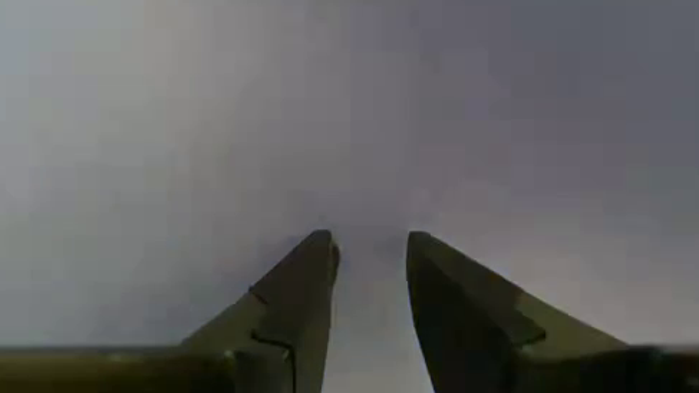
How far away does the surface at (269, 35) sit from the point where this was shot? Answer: 10.2 centimeters.
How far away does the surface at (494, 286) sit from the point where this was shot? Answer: 7.9 centimeters.
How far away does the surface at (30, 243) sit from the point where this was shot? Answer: 8.5 centimeters.
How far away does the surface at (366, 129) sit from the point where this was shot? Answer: 11.0 centimeters.
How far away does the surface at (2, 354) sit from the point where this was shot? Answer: 3.4 centimeters.
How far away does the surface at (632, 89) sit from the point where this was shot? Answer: 14.2 centimeters.
